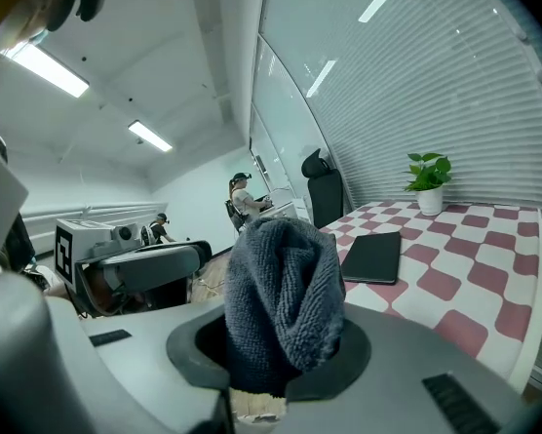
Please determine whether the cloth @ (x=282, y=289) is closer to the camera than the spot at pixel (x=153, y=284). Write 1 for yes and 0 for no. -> 1
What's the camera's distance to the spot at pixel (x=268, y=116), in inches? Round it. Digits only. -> 65
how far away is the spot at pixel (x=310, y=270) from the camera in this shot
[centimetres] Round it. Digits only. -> 7
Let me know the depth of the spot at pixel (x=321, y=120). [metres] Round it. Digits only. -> 0.89
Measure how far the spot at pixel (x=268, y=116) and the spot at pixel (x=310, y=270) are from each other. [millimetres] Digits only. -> 2032
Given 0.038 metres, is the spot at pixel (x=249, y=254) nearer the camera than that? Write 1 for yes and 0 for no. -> 0
